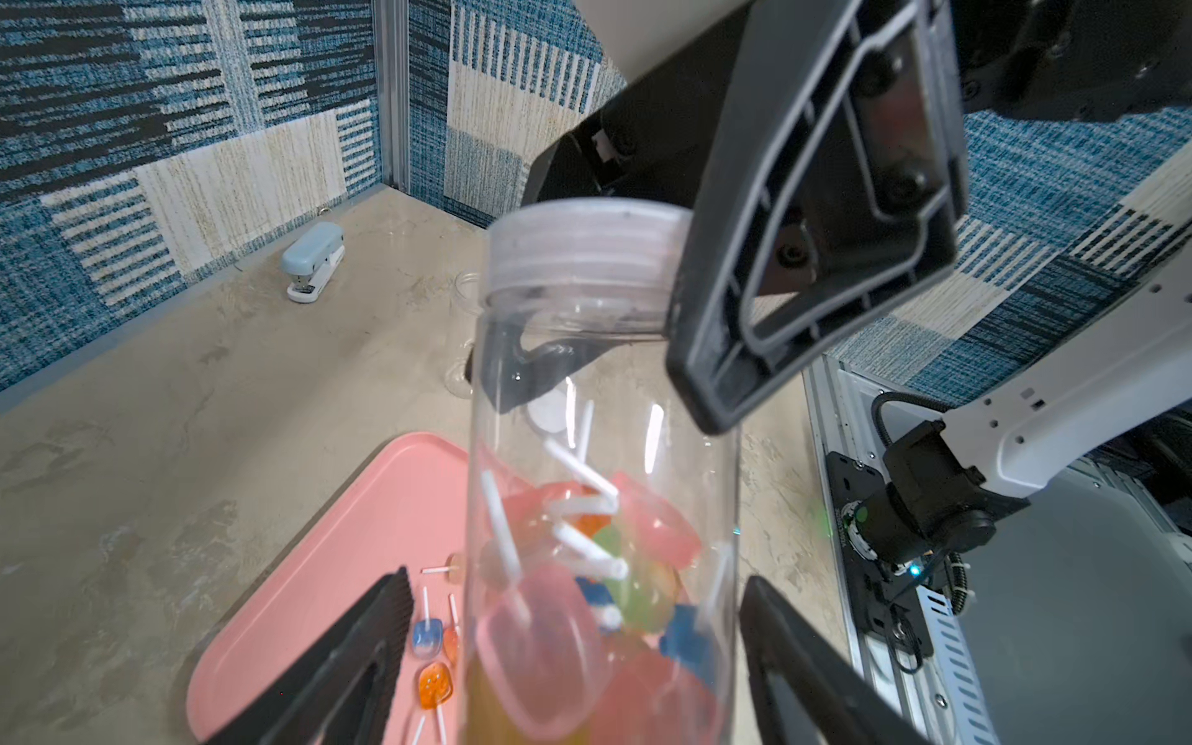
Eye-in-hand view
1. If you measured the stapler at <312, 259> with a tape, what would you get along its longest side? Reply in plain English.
Around 9.3 cm long.
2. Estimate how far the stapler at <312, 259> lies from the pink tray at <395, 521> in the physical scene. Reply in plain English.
Just about 28.3 cm.
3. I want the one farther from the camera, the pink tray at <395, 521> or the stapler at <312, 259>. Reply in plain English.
The stapler lies farther out.
